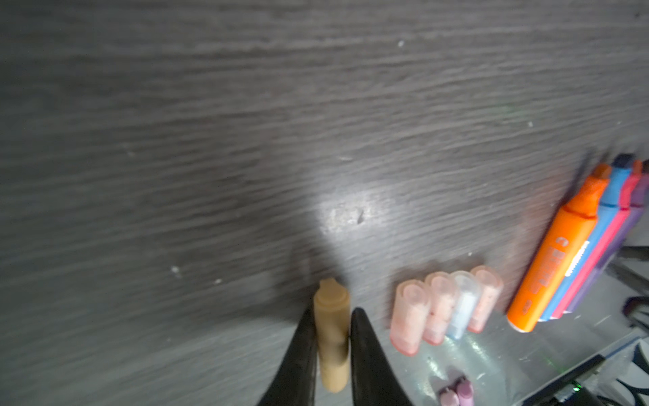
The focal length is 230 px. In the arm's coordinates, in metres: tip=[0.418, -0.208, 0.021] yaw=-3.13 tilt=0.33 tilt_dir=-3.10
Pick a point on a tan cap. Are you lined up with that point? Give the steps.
Tan cap: pixel (332, 334)
Where the gripper would land: (330, 324)
Offset right in the picture ≈ -0.003 m
Offset up in the picture ≈ 0.007 m (as if seen from straight overhead; perspective puts the point's pixel below the landing spot)
Picture right, in the arm's axes = (cos(yaw), sin(yaw)) = (cos(-3.13), sin(-3.13)) = (-1.000, -0.012)
Picture up, in the arm's axes = (-sin(yaw), cos(yaw)) = (0.012, -1.000)
Move = offset right × picture right + offset up × picture up = -0.003 × (-1.000, -0.012) + 0.007 × (0.012, -1.000) = (0.003, -0.007) m
Goal = tip + move = (0.418, -0.208) + (0.003, -0.007) = (0.421, -0.215) m
Length of the move = √(0.003² + (-0.007)²) = 0.008 m
Lined up (within 0.02 m)? 0.008 < 0.02, so yes
